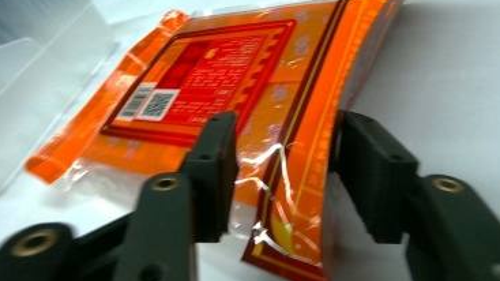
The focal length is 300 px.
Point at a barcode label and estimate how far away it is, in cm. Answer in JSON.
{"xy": [160, 101], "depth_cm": 19.0}
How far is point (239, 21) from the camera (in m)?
0.218
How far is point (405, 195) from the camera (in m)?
0.072
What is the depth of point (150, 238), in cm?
5.4
